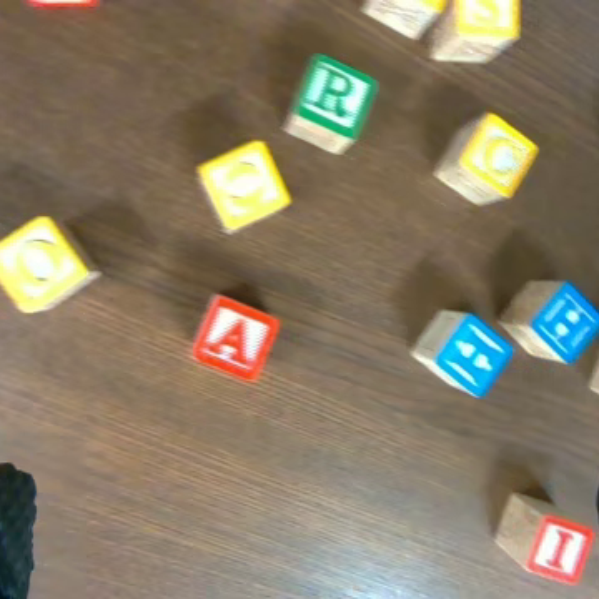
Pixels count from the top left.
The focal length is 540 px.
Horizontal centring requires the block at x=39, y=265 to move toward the right.
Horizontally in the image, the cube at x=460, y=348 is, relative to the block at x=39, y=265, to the right.
